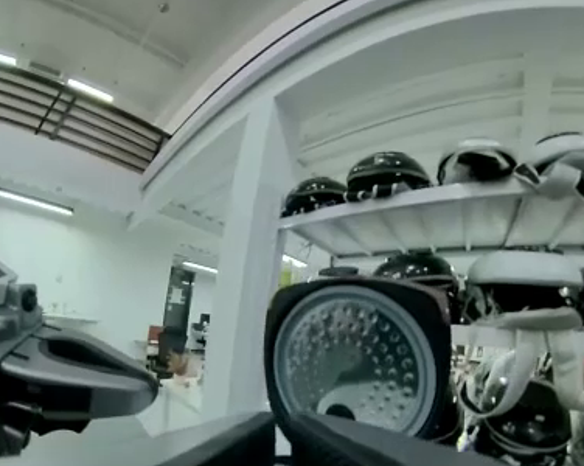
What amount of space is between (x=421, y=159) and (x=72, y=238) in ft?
15.437

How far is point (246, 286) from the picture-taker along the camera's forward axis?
0.972 m

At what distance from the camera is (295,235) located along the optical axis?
3.837ft

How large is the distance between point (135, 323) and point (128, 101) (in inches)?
178.80

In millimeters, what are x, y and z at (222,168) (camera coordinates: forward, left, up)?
(2064, 599, 581)

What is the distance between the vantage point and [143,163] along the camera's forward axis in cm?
318.1

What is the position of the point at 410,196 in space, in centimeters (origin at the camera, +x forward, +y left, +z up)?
(74.5, -38.6, 13.2)

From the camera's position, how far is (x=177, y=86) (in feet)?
13.241

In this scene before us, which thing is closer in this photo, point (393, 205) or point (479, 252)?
point (393, 205)

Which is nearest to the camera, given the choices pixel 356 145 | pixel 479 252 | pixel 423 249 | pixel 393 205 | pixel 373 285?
pixel 373 285

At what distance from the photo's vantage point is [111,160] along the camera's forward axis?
2836 millimetres

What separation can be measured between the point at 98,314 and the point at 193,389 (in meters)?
2.793

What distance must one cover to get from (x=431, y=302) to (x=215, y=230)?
3783mm

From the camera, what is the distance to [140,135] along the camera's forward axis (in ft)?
10.560

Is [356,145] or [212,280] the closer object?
[356,145]

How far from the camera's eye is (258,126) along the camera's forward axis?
1.331 metres

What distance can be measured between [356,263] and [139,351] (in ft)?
13.169

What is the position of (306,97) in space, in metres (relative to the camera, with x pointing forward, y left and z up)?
(1.324, -0.084, 0.784)

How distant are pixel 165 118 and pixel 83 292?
151.49 inches

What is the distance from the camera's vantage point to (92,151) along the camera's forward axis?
2.666 m

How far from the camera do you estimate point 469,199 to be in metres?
0.645

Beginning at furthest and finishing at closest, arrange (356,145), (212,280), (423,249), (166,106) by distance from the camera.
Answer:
(212,280), (166,106), (356,145), (423,249)

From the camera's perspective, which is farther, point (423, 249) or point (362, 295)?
point (423, 249)
